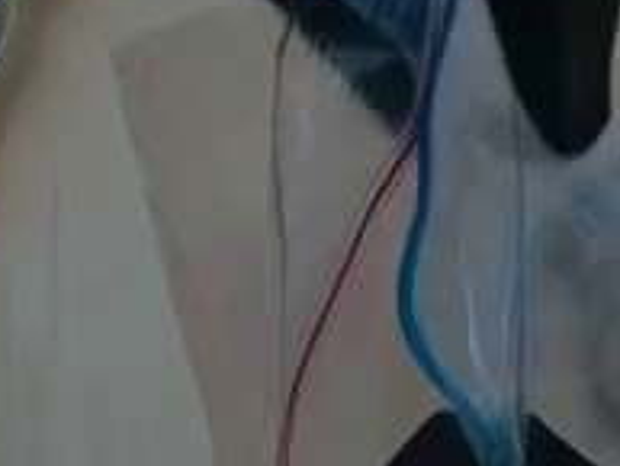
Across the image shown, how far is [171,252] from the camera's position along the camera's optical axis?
0.926 feet

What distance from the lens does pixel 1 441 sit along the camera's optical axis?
0.893 feet

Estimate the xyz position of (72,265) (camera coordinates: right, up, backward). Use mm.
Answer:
(-64, -9, -287)

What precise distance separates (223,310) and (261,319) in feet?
0.035

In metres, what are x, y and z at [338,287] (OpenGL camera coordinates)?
(0.008, -0.014, -0.268)

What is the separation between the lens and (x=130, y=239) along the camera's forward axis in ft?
0.939

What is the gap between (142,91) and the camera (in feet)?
0.994

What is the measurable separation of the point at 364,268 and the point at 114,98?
91 mm

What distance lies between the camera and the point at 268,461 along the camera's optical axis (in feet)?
0.838

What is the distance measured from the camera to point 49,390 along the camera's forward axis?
10.80 inches

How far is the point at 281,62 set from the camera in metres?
0.297

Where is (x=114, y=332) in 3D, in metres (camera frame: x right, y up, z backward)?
(-0.051, -0.026, -0.277)

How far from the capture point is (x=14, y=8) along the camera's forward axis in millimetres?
310

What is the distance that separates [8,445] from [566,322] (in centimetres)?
14.5

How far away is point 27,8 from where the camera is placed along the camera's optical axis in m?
0.313

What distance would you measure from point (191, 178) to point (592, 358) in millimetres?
117
